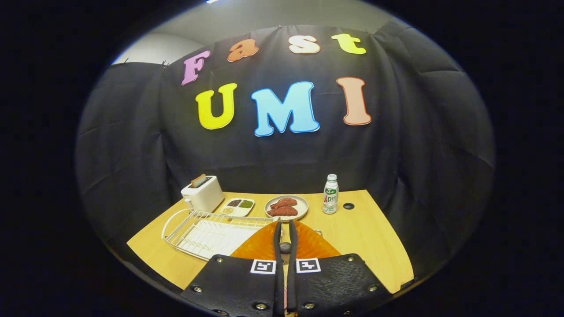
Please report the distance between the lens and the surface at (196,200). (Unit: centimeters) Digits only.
53.7

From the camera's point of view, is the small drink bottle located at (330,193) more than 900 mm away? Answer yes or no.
No

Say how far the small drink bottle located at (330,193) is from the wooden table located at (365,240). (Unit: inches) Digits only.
9.6

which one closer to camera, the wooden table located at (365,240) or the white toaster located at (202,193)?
wooden table

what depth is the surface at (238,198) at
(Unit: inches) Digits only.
28.8

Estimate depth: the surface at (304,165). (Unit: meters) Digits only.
0.730

